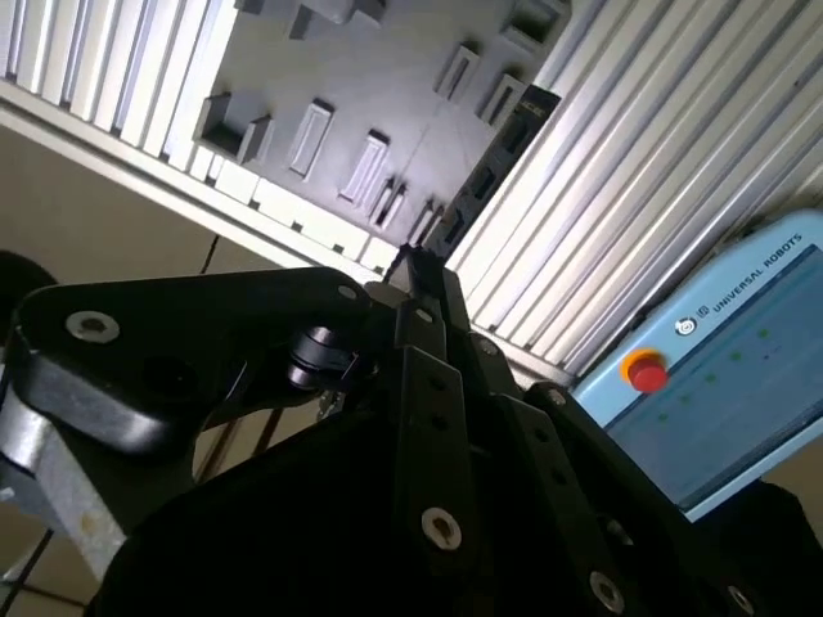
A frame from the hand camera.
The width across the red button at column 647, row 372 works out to 0.03 m.
